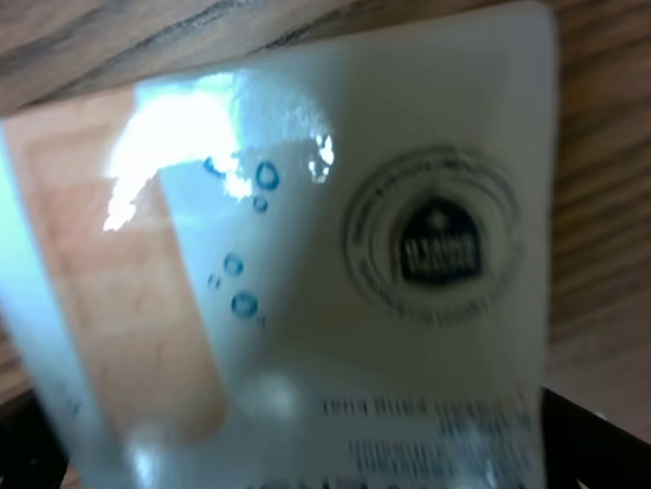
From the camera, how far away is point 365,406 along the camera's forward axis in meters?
0.067

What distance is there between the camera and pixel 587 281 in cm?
10.0

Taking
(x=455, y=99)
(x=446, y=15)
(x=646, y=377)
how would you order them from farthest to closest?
(x=646, y=377) → (x=446, y=15) → (x=455, y=99)

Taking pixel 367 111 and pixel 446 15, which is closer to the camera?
pixel 367 111

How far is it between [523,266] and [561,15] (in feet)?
0.166

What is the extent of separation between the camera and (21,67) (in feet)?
0.270

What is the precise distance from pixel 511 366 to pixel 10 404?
0.083m

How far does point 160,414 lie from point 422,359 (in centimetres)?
4.1

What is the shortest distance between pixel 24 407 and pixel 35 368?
0.015m

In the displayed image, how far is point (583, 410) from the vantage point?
79 millimetres

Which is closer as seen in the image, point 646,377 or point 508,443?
point 508,443

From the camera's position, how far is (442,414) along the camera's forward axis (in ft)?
0.219

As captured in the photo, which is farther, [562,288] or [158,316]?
[562,288]

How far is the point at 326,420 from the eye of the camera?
6.8cm

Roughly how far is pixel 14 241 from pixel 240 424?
43 millimetres

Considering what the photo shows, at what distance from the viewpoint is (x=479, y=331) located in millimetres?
62

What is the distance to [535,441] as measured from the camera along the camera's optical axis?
72mm

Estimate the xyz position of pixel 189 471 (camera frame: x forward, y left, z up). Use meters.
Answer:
(0.073, 0.023, -0.038)

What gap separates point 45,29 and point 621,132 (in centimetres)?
11.1

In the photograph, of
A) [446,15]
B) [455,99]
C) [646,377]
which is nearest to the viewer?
[455,99]

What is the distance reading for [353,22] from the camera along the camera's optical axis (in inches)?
3.19

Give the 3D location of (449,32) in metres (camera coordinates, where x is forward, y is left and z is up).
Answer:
(0.051, -0.014, 0.024)

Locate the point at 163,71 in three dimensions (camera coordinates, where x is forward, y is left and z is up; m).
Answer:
(0.083, 0.031, 0.033)
